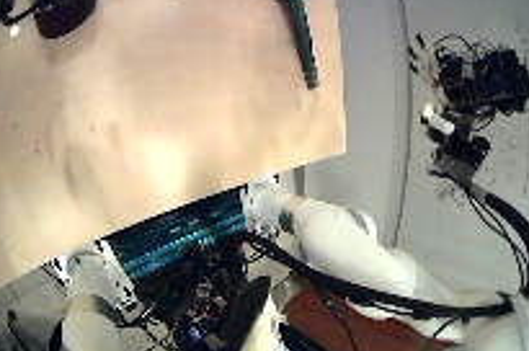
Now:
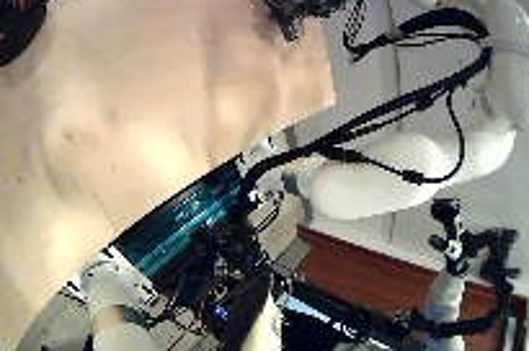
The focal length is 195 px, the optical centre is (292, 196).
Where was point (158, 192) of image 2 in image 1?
[163, 201]
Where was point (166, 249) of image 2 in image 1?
[156, 257]
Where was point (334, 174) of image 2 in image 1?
[331, 220]
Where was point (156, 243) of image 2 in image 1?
[147, 250]
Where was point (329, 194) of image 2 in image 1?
[322, 239]
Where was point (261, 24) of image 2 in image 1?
[289, 68]
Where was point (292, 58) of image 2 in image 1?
[312, 105]
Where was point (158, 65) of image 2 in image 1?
[189, 87]
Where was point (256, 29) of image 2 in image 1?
[284, 74]
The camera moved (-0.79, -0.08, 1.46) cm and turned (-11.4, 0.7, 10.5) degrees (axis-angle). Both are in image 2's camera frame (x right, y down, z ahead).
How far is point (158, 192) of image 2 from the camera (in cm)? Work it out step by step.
Same point in image 1: (163, 201)
Lens distortion: too large to triangulate
Depth by eye ≈ 30.5 cm
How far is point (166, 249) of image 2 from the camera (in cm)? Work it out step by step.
Same point in image 1: (156, 257)
Lens distortion: too large to triangulate
Depth by eye ≈ 38.7 cm
